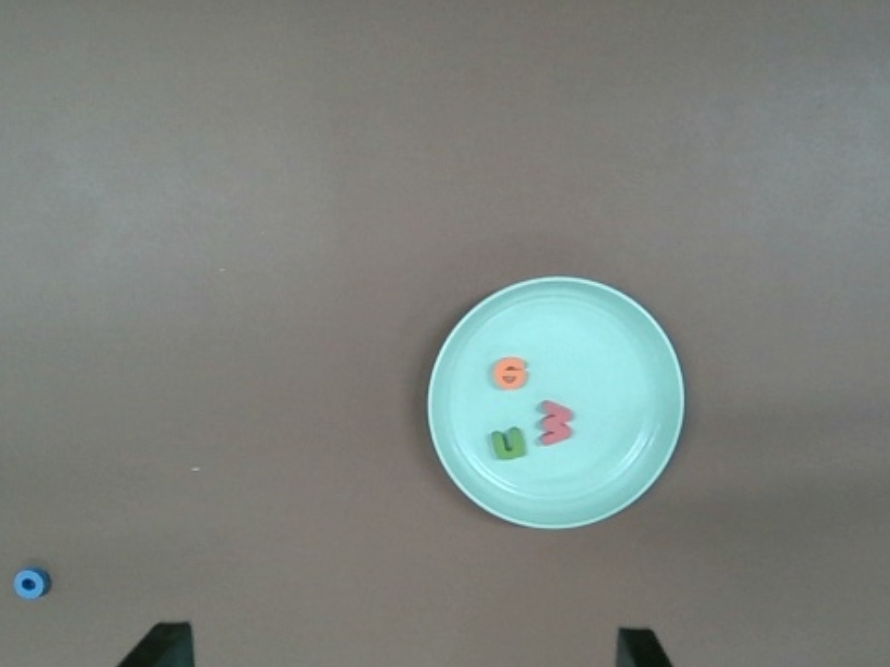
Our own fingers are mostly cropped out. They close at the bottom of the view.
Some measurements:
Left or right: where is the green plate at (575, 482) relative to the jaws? right
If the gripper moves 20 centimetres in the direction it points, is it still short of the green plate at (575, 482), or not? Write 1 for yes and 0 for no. 1
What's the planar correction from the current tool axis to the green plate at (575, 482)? 11.0 centimetres to the right / 7.0 centimetres down
